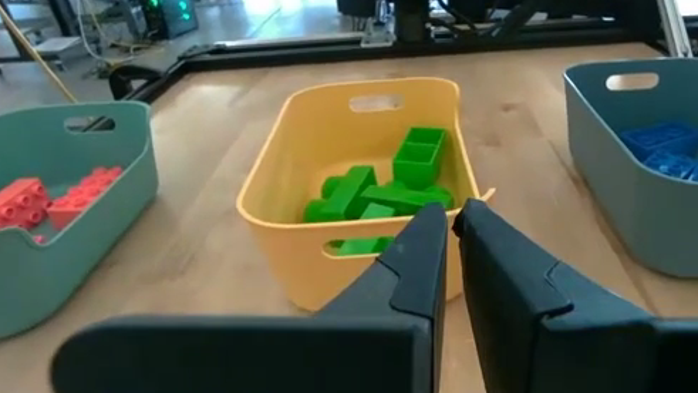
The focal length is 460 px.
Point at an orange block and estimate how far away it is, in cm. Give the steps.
Position in the image: (90, 182)
Opposite edges: (51, 221), (115, 166)
Span in pixels = sqrt((115 - 51)**2 + (221 - 166)**2) = 84 px
Physical span ~ 6.7 cm
Distance from the camera = focal length * physical span / span in pixels = 460 * 6.7 / 84 = 36.7 cm
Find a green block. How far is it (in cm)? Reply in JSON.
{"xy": [420, 157], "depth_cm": 37.7}
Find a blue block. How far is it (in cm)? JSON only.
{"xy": [681, 161], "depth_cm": 36.3}
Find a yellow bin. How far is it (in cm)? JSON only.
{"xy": [346, 121], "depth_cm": 41.5}
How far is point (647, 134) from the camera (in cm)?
40.2
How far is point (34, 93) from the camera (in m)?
3.262
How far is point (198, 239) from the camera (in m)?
0.355
